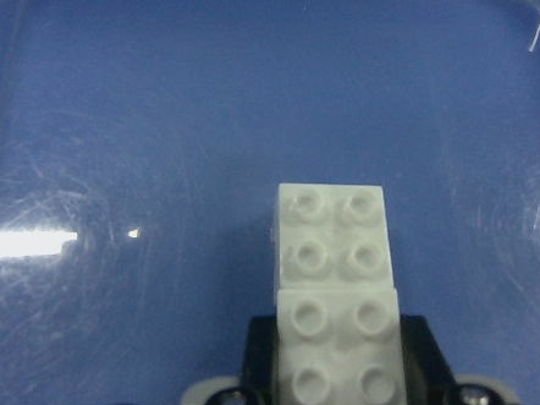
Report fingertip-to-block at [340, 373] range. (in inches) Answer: 0.7 inches
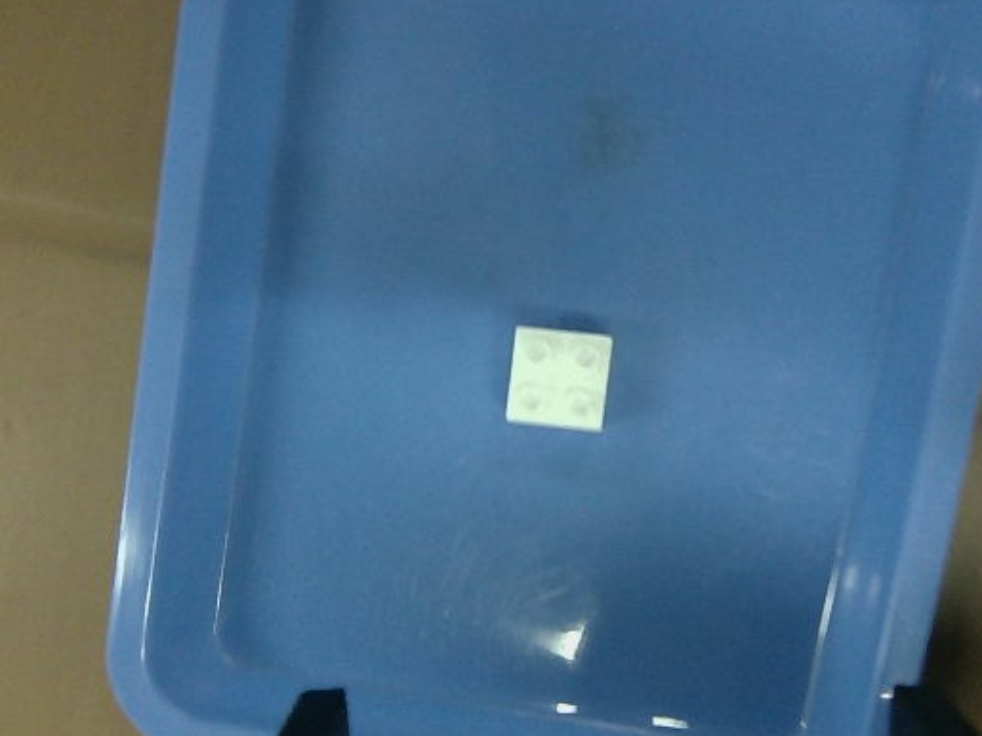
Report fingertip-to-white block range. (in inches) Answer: 6.5 inches
